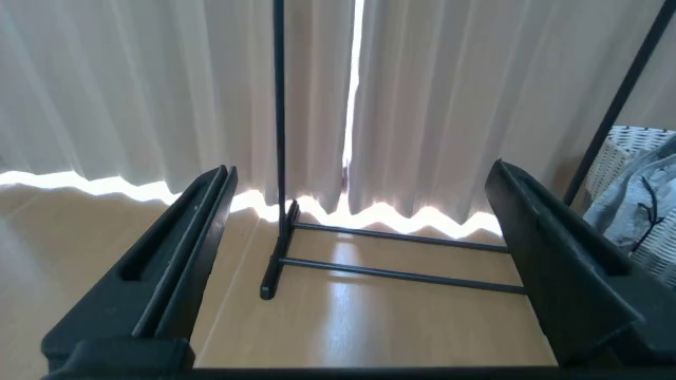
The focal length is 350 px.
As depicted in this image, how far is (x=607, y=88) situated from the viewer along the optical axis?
90.2 cm

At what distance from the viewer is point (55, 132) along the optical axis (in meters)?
1.173

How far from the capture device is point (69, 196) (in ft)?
4.029

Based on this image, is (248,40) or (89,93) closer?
(248,40)

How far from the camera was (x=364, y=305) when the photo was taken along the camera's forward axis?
924 mm

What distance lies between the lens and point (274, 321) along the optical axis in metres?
0.872

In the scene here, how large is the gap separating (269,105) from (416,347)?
0.752 meters

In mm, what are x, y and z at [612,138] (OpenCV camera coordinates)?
(633, -113, 785)

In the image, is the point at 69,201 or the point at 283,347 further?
the point at 69,201

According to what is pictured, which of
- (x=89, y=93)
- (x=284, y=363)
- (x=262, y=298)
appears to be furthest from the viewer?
(x=89, y=93)

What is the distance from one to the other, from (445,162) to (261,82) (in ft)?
1.953

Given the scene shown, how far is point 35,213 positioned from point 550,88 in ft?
5.323

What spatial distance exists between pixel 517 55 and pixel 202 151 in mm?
961

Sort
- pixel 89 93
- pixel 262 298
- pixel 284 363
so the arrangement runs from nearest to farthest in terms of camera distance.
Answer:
pixel 284 363
pixel 262 298
pixel 89 93

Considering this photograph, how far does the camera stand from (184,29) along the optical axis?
0.927m

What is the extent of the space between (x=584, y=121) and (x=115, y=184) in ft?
5.040

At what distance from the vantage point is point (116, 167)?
124.6 centimetres

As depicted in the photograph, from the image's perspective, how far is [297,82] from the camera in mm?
995

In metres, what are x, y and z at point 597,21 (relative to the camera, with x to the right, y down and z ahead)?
(0.621, -0.394, 0.816)

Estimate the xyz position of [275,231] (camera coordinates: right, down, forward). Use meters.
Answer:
(-0.189, 0.138, 1.129)

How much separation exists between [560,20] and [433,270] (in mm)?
721

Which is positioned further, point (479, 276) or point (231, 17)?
point (479, 276)

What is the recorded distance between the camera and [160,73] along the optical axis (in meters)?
0.998
